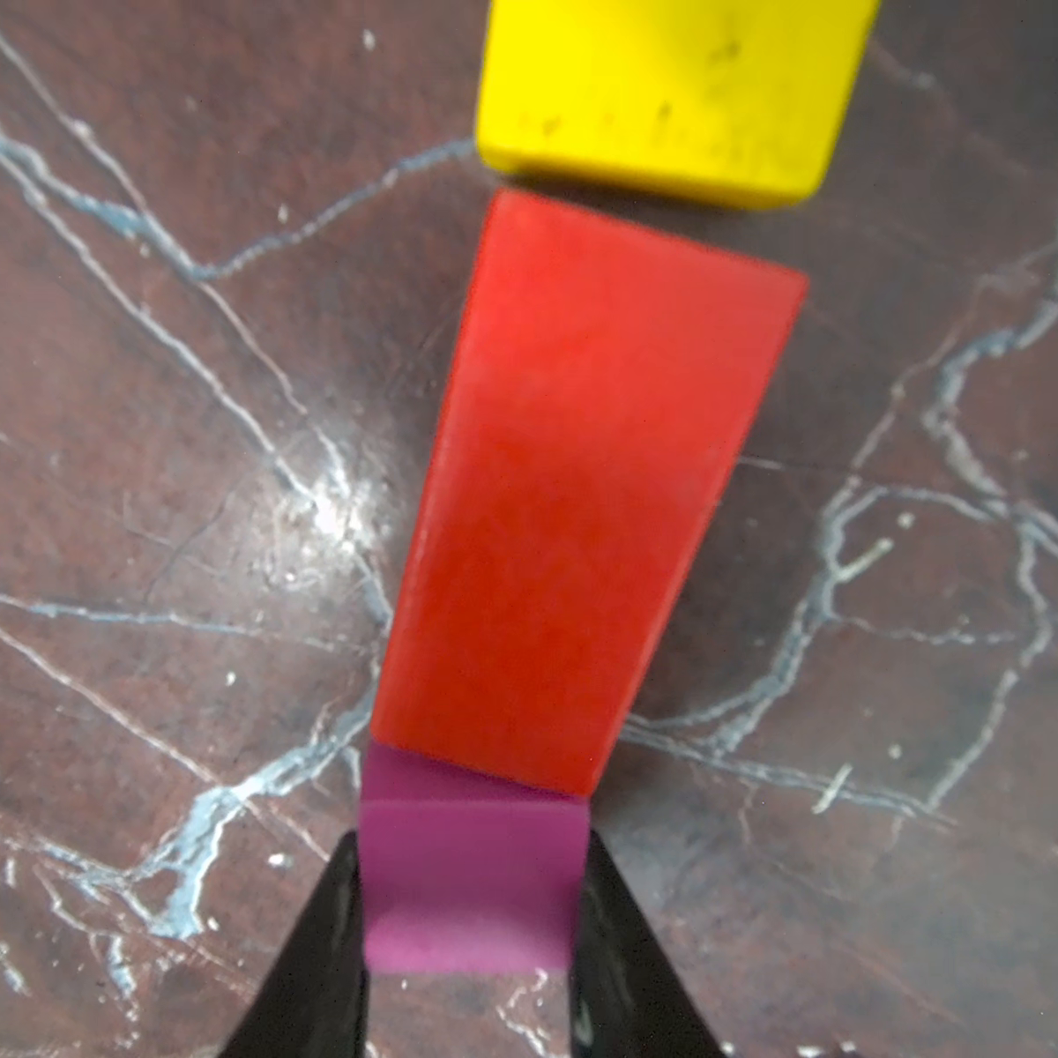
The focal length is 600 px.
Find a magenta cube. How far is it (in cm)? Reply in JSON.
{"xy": [475, 843], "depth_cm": 7.7}
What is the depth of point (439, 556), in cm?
6.4
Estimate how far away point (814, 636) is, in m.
0.081
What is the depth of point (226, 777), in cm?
10.0
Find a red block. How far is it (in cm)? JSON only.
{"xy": [640, 453], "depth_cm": 5.8}
